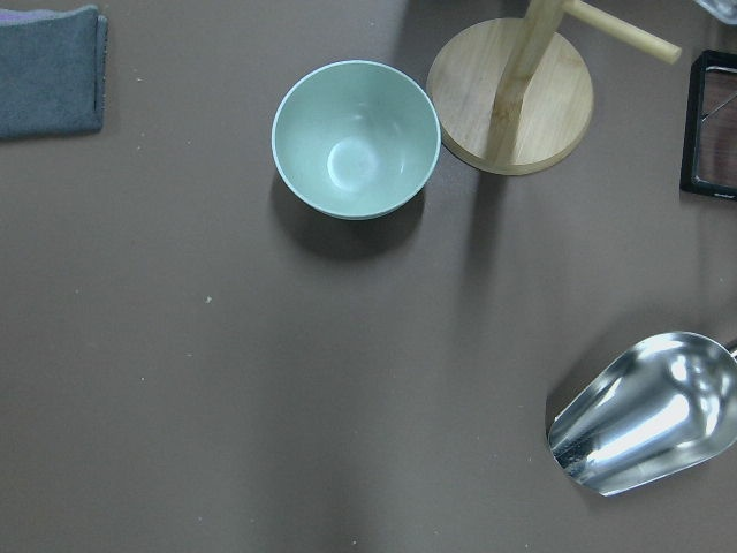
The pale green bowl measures 132 mm across.
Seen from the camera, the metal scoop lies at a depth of 414 mm.
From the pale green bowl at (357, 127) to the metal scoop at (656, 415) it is 340 mm.
